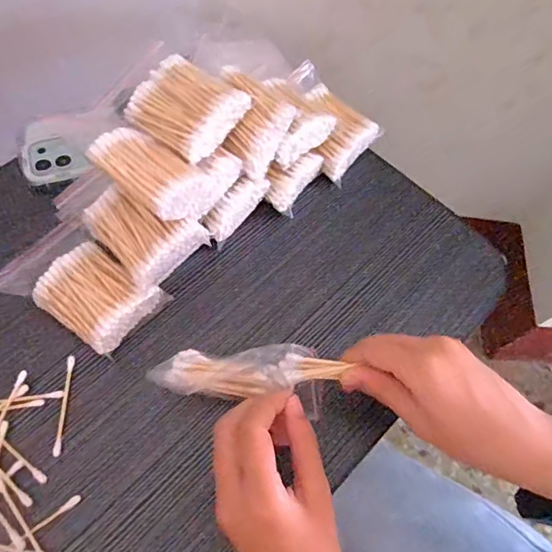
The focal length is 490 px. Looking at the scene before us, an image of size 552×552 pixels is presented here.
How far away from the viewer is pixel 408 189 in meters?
0.45

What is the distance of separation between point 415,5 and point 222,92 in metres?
0.28

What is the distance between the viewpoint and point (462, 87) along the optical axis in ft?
1.96

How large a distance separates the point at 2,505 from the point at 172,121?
0.28 metres

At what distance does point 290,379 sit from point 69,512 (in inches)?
6.71

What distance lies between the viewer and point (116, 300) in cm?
35.1

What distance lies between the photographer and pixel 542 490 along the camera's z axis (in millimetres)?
272

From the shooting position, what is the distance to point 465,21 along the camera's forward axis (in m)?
0.51

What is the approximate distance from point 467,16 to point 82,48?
0.53m

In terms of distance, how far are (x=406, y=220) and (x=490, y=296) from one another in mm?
97

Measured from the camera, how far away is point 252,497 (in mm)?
262

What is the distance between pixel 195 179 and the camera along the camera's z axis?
330 millimetres

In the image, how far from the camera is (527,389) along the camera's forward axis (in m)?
0.86

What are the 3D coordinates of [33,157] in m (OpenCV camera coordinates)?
(-0.213, -0.104, 0.428)

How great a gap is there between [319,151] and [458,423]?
25.9cm

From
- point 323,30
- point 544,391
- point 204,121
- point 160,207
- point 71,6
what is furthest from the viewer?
point 544,391

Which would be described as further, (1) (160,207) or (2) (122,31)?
(2) (122,31)

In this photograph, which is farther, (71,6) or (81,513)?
(71,6)

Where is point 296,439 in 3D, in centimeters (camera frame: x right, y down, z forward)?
(1.2, 9.9, 29.2)

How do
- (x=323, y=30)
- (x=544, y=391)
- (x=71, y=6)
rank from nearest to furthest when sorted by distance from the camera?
(x=323, y=30), (x=71, y=6), (x=544, y=391)

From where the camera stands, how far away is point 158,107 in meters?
0.36

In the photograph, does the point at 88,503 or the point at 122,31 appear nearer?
the point at 88,503

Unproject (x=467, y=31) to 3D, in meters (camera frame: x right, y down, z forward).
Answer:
(0.207, -0.264, 0.526)
